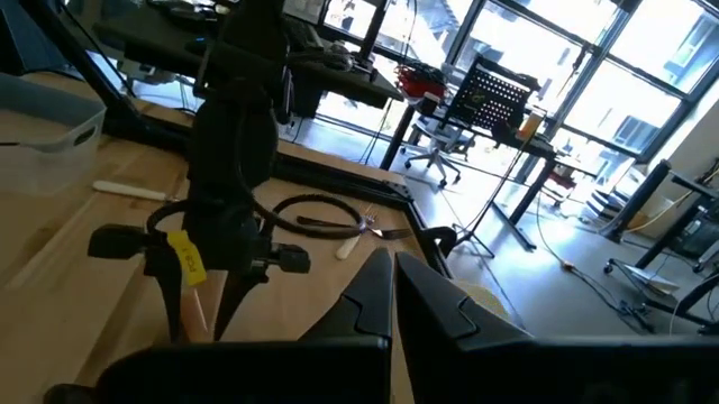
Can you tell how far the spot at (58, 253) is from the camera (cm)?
~36.8 cm
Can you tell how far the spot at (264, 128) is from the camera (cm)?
~26.6 cm
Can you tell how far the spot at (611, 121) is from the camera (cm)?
~442.5 cm
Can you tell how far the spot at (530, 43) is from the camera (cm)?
~373.4 cm
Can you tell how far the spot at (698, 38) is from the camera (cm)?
~401.4 cm
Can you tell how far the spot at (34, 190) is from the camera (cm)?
~42.2 cm
